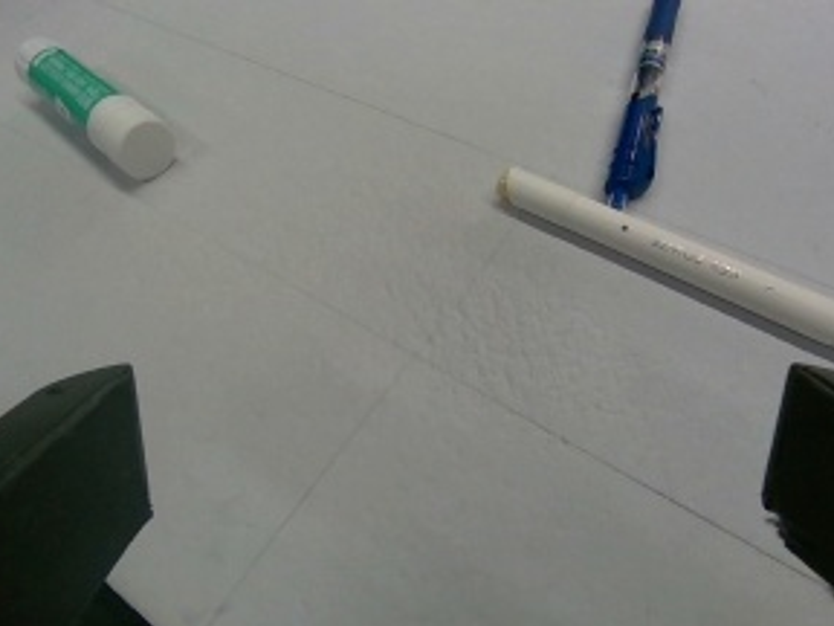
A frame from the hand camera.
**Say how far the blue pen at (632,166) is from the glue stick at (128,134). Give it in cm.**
roughly 19.2 cm

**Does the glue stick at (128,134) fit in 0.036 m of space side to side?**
yes

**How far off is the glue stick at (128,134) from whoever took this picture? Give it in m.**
roughly 0.246 m

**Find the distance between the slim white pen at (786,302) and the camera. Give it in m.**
roughly 0.195 m

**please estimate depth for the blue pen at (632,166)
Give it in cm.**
roughly 22.9 cm

